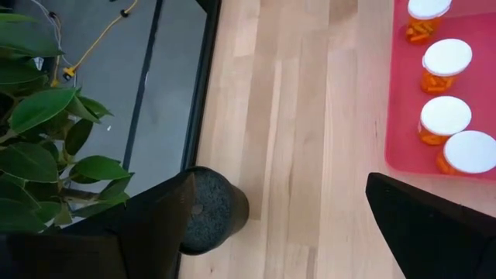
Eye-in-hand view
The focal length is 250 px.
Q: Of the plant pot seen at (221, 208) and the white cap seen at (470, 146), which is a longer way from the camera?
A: the plant pot
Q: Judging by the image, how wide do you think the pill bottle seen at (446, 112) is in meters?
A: approx. 0.062 meters
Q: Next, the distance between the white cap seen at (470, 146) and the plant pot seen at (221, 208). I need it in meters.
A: approx. 0.297 meters
